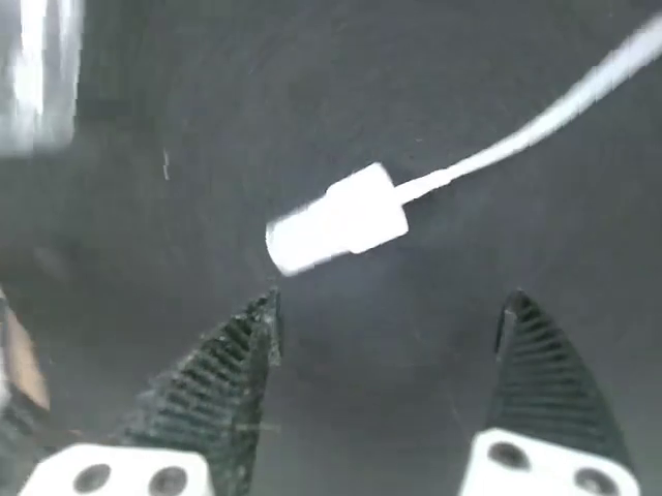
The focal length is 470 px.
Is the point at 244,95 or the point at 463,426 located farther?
the point at 463,426

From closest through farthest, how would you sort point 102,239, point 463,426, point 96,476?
point 96,476
point 102,239
point 463,426

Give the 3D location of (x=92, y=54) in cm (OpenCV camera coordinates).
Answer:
(-7.0, -5.7, 14.2)

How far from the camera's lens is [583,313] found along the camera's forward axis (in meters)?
0.176

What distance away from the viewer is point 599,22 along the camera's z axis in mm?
134

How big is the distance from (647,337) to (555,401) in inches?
4.87

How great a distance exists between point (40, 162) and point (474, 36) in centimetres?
14.4

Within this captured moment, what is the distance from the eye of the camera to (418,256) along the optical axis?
0.168m

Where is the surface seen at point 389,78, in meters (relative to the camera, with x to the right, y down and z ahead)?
(0.020, -0.050, 0.142)

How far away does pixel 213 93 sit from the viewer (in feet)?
0.478

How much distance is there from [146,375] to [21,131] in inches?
4.08

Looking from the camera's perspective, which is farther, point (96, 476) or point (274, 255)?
point (274, 255)

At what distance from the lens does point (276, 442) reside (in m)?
0.209

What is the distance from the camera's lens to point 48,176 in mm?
159

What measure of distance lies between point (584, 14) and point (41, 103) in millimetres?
166

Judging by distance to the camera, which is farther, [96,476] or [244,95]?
[244,95]

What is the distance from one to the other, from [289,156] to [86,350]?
117mm

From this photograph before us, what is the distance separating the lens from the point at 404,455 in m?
0.211

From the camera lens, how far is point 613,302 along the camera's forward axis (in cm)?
17.3

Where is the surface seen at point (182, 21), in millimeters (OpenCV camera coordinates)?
(-41, -65, 137)

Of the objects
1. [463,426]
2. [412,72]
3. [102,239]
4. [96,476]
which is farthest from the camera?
[463,426]

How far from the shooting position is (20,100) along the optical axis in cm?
14.8
